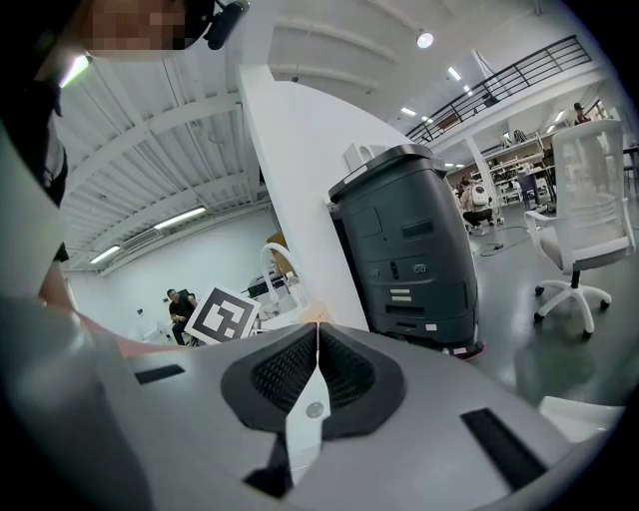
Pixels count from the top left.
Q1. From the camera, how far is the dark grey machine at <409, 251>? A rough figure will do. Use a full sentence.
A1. The dark grey machine at <409, 251> appears at a camera distance of 0.6 m.

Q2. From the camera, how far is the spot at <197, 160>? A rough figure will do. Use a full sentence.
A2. The spot at <197, 160> appears at a camera distance of 1.7 m.

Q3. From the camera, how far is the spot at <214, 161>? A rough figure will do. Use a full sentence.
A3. The spot at <214, 161> appears at a camera distance of 1.9 m.

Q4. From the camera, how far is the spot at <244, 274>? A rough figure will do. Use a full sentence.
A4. The spot at <244, 274> appears at a camera distance of 3.7 m.

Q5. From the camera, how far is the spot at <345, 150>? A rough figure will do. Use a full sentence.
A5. The spot at <345, 150> appears at a camera distance of 1.8 m.

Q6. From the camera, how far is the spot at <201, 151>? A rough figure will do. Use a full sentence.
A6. The spot at <201, 151> appears at a camera distance of 1.6 m.

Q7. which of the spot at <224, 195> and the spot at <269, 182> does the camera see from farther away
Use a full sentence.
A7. Of the spot at <224, 195> and the spot at <269, 182>, the one sitting further away is the spot at <224, 195>.

